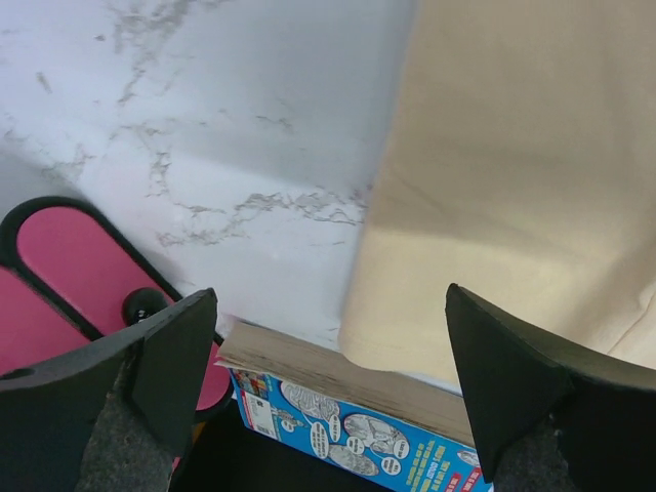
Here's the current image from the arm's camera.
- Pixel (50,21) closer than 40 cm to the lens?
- Yes.
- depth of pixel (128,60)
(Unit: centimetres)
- Roughly 19.4 cm.
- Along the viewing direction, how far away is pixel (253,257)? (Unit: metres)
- I'd estimate 0.248 m.
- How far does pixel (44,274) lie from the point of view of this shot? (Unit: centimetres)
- I'd say 24.3 cm.
